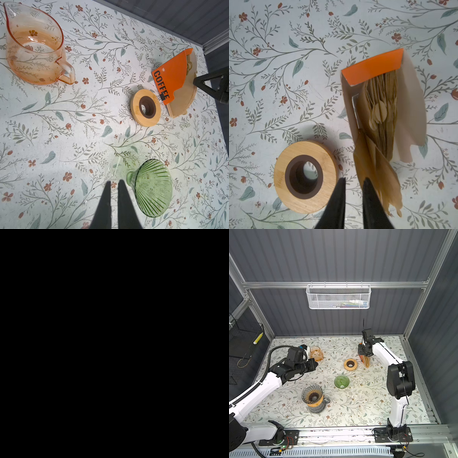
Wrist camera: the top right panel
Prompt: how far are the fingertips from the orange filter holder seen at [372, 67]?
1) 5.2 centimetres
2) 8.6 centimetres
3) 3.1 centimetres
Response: 2

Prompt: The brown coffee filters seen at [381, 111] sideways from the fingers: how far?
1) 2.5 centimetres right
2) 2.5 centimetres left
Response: 1

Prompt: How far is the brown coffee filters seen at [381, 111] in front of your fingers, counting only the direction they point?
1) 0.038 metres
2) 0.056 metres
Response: 1

